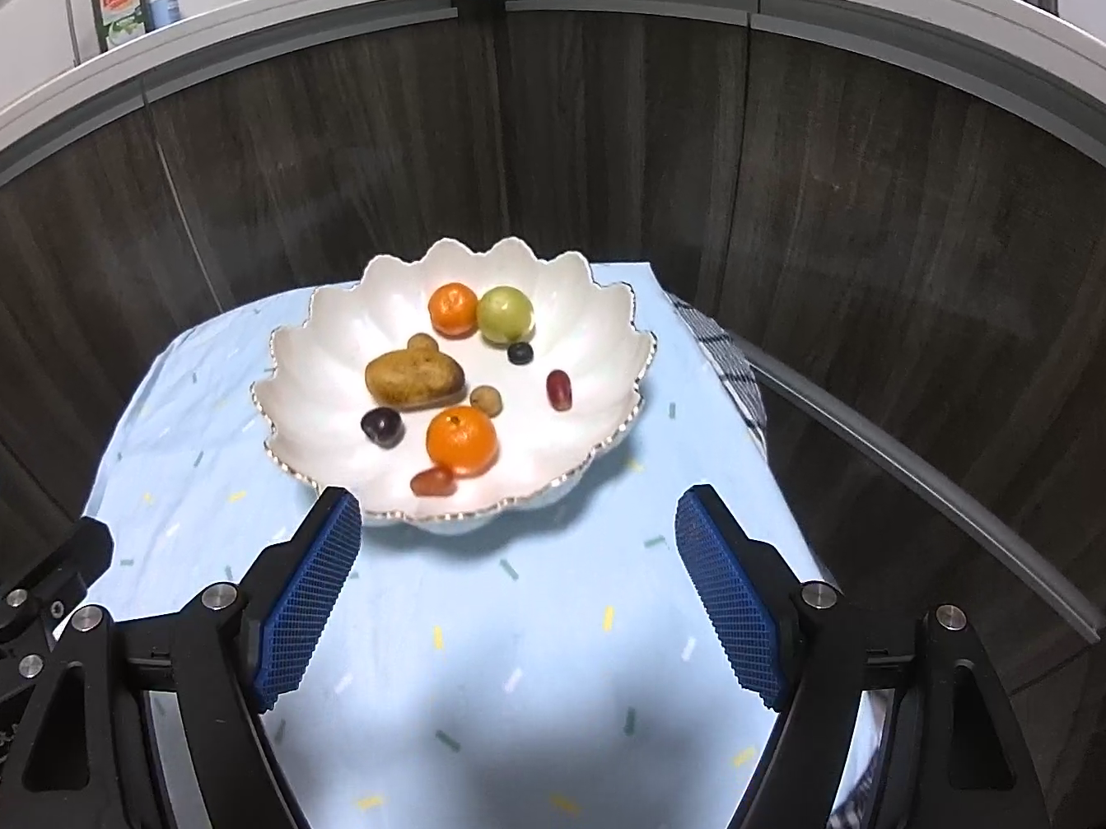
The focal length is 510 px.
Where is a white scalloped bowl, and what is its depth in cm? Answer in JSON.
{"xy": [315, 396], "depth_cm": 37.9}
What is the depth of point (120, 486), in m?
0.332
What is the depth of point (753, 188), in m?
0.403
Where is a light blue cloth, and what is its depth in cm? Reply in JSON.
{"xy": [525, 686], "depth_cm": 23.0}
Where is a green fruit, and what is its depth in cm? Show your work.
Location: (502, 310)
Opposite edges: (504, 286), (504, 344)
Size in the image = 344 - 286 = 58 px
True size ~ 4.8 cm
Depth = focal length * true size / size in the image = 510 * 4.8 / 58 = 42.2 cm
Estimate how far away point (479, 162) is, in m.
0.698
